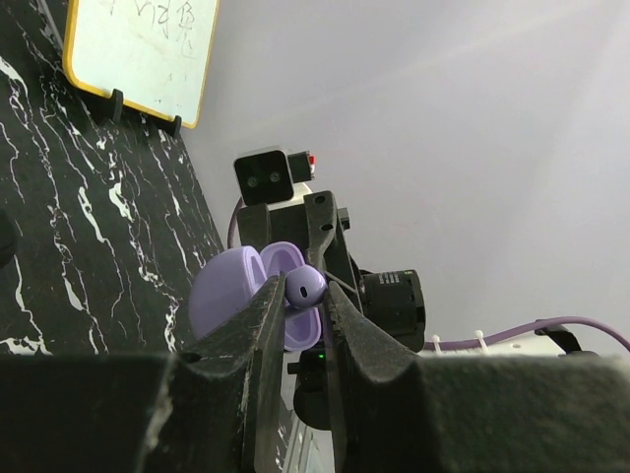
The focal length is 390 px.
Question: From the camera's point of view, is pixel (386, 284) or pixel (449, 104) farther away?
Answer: pixel (449, 104)

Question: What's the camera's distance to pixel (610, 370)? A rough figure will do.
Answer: 35 mm

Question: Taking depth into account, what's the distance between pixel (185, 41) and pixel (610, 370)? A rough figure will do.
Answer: 591 mm

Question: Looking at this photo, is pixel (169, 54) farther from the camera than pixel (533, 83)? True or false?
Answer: false

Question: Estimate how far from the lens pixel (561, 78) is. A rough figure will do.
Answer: 578 mm

